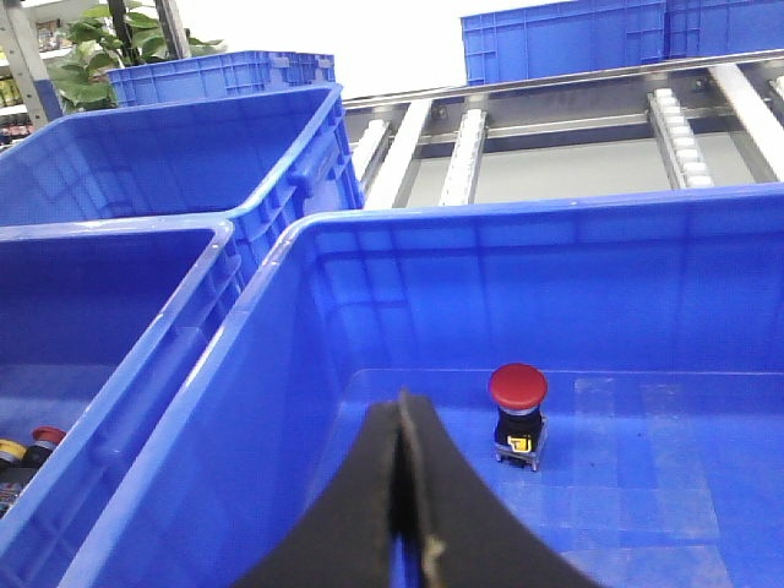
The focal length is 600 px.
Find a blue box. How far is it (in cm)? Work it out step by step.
Position in the image: (583, 36)
Edge pixels: (465, 50), (664, 25)
Span in the image = sqrt((664 - 465)**2 + (50 - 25)**2) = 201 px
Physical span ~ 43.4 cm
Distance from the camera = focal length * physical span / span in the image = 600 * 43.4 / 201 = 129.6 cm
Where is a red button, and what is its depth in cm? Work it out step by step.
Position in the image: (518, 385)
Edge pixels: (489, 387), (546, 387)
Span in the image = 546 - 489 = 57 px
Physical span ~ 3.8 cm
Distance from the camera = focal length * physical span / span in the image = 600 * 3.8 / 57 = 40.0 cm
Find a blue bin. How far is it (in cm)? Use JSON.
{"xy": [643, 299], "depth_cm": 44.8}
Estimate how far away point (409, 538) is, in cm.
9.5
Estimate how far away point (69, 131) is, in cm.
85.1
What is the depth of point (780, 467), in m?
0.410
